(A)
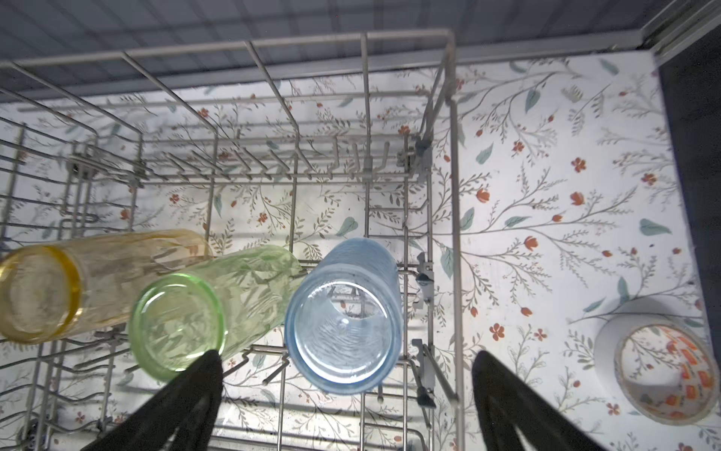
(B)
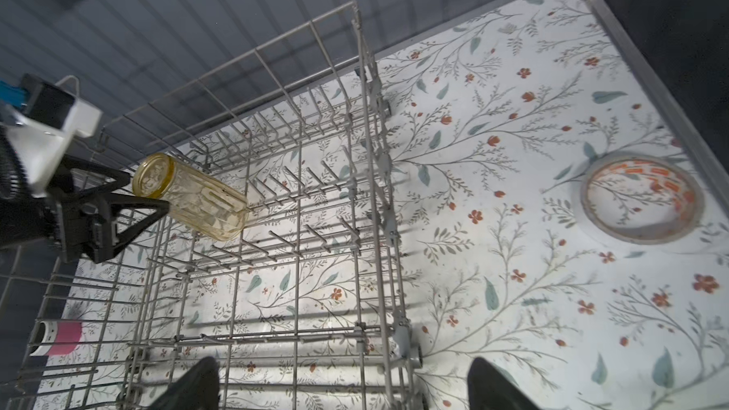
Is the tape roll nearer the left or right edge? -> Right
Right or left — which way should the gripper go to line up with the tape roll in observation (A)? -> Right
